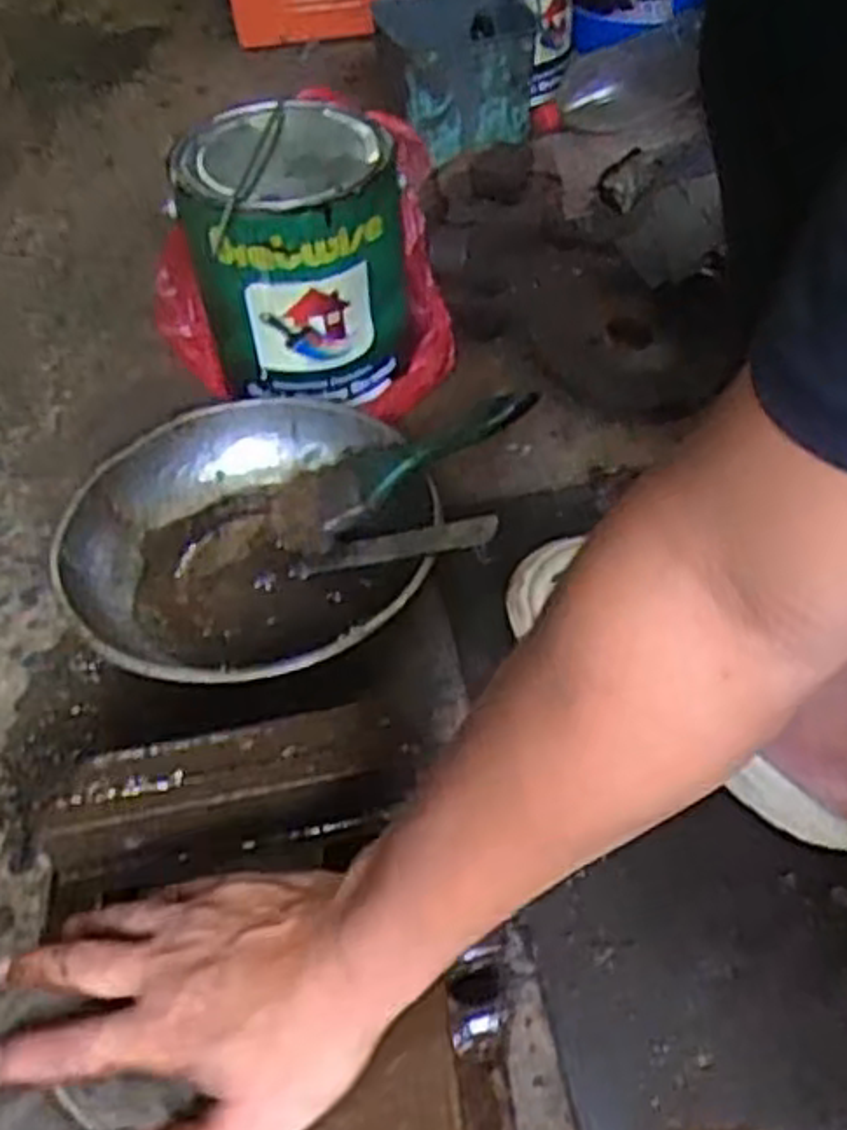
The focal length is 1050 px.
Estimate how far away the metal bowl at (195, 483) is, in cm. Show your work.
Opposite edges: (50, 555), (432, 558)
Physical size ~ 26.8 cm
Apparent size = sqrt((432 - 50)**2 + (558 - 555)**2) = 382 px
Depth = focal length * physical size / apparent size = 1050 * 26.8 / 382 = 73.7 cm
